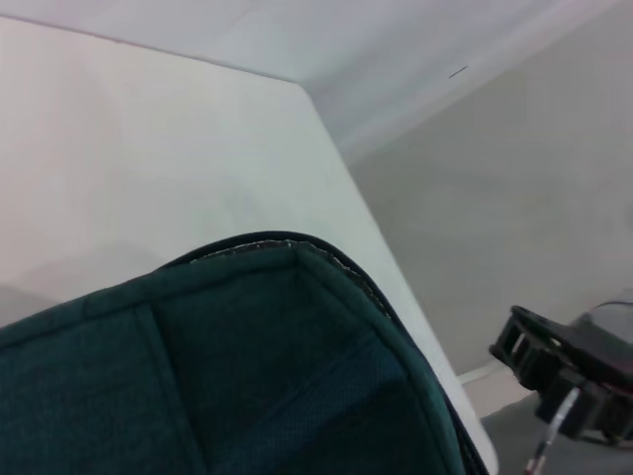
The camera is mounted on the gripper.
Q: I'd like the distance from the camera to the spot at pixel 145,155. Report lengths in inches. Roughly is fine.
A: ~19 inches
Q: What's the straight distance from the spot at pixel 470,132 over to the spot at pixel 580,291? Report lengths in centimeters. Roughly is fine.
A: ~51 centimeters
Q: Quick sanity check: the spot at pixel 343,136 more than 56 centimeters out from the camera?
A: yes
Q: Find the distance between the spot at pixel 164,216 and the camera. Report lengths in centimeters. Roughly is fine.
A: ~46 centimeters
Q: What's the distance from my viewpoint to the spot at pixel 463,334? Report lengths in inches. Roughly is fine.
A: ~67 inches
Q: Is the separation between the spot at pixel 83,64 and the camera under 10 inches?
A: no
